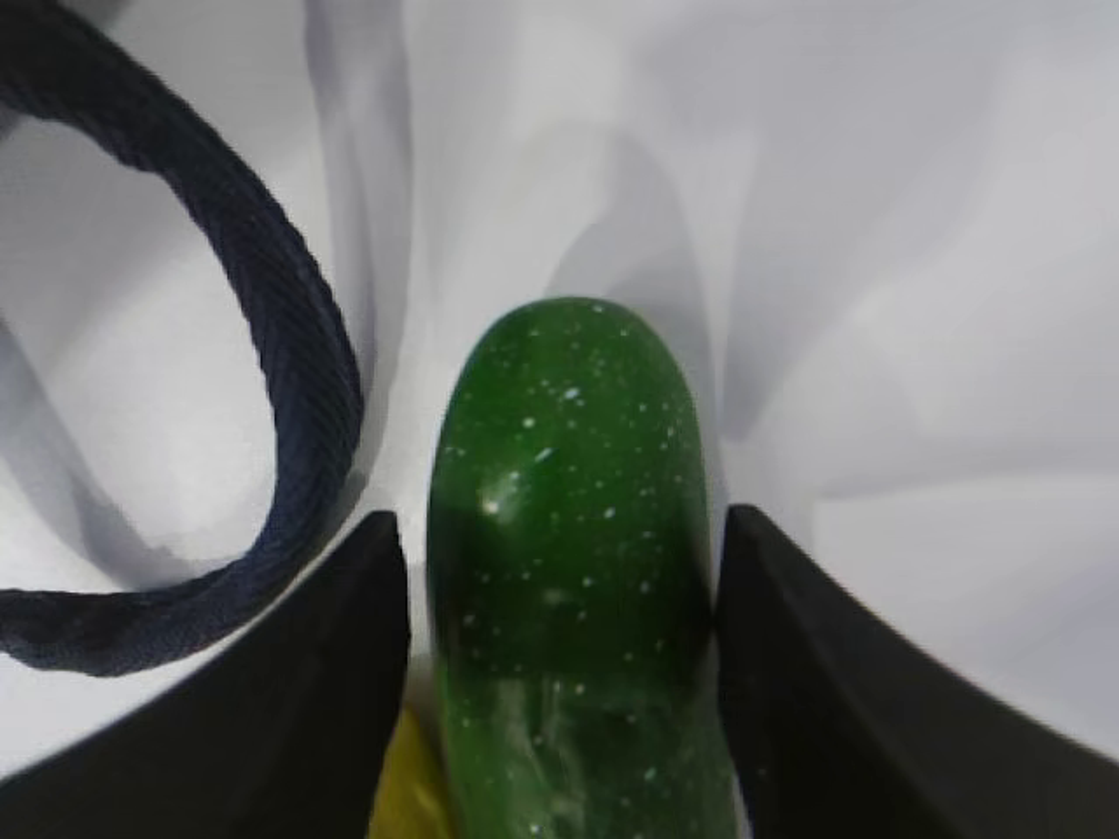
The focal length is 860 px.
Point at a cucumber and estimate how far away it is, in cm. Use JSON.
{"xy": [569, 551], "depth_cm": 10.9}
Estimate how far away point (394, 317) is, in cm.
15.8
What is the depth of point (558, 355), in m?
0.113
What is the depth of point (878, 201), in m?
0.136
